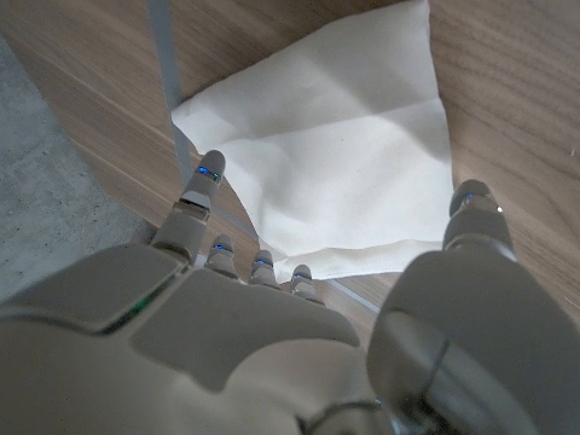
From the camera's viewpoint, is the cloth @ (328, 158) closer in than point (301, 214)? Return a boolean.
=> True
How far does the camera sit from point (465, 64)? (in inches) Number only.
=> 5
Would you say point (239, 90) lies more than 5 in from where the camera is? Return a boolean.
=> True
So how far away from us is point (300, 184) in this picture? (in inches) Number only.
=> 8
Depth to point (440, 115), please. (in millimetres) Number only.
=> 132
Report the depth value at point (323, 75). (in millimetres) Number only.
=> 148
